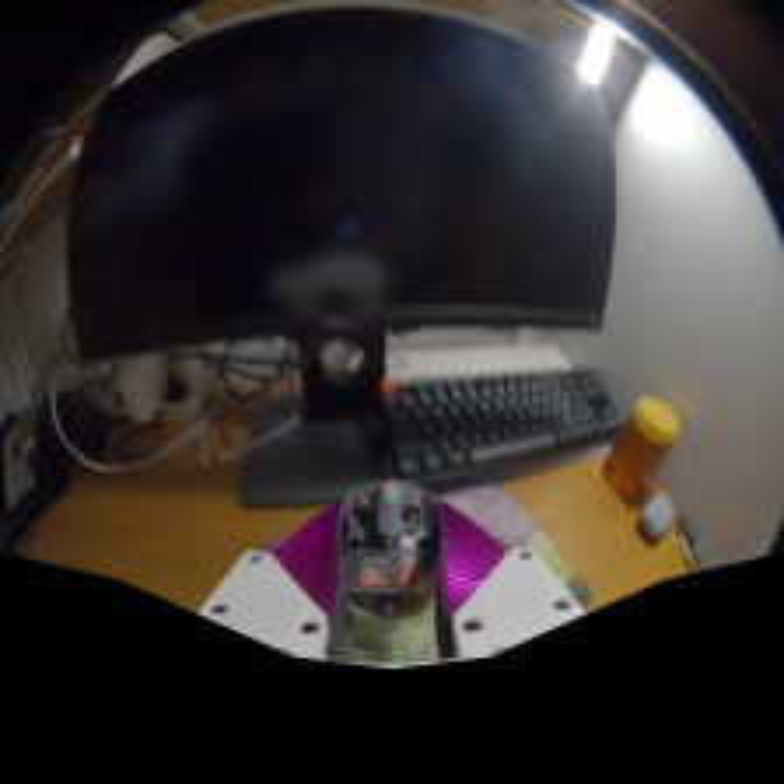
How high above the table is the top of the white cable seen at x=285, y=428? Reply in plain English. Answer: Its top is 0.6 in up.
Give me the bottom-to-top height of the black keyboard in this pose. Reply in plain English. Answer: It's 2.9 in tall.
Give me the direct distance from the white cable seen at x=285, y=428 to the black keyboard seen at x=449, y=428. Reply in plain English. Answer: Just about 8.1 in.
